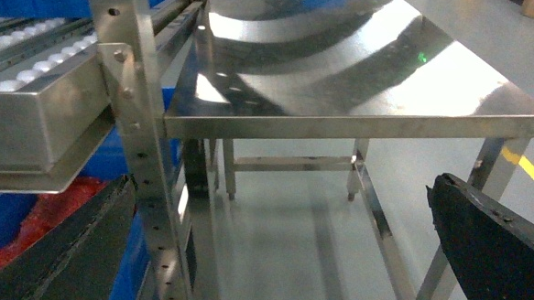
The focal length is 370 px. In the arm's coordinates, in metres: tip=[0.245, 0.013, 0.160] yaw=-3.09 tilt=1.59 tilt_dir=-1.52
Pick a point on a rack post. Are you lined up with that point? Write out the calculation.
Rack post: pixel (132, 58)
Going straight down, the gripper lands: below the picture
Gap right in the picture ~ -0.138 m
Gap up in the picture ~ 0.297 m
Picture right, in the arm's axes = (cos(yaw), sin(yaw)) = (cos(-3.09), sin(-3.09)) = (-0.999, -0.052)
Picture up, in the arm's axes = (-sin(yaw), cos(yaw)) = (0.052, -0.999)
Move = gap right * picture right + gap up * picture up = -0.138 * (-0.999, -0.052) + 0.297 * (0.052, -0.999) = (0.153, -0.290) m
New position = tip + move = (0.245, 0.013) + (0.153, -0.290) = (0.398, -0.277) m
Distance to move = sqrt(0.153**2 + (-0.290)**2) = 0.328 m
Lined up (within 0.02 m)? 0.328 >= 0.02, so no
